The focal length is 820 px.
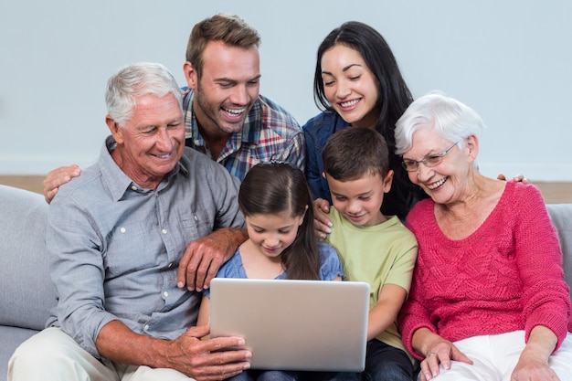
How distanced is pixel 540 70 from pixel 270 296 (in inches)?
148

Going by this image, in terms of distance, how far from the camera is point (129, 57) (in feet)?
16.5

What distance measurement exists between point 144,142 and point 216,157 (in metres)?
0.64

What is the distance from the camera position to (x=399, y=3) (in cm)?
498

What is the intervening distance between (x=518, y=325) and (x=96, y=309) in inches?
44.5

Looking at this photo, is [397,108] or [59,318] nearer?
[59,318]

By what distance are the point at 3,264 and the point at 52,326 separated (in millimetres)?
355

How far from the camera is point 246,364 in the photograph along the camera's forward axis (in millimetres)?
2055

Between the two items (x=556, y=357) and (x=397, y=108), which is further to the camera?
(x=397, y=108)

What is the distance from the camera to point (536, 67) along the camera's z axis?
17.0 ft

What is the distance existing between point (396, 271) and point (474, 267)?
0.22m

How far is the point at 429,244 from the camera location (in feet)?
7.77

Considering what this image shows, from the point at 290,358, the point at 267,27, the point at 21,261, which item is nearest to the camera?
the point at 290,358

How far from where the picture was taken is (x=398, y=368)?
7.27 ft

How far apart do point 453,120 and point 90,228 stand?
104 cm

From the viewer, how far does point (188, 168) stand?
2.47 meters

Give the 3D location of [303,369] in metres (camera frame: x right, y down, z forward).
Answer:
(0.05, 0.46, 2.10)

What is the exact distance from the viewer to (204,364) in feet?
6.79

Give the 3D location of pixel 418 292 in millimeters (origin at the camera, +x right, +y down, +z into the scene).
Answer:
(382, 296, 2381)

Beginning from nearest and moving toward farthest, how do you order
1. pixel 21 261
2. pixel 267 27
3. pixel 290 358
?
1. pixel 290 358
2. pixel 21 261
3. pixel 267 27

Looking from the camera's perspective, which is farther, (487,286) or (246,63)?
(246,63)

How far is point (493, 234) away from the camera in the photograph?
227cm

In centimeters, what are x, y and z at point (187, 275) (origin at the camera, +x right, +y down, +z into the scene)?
(-28, 24, 231)
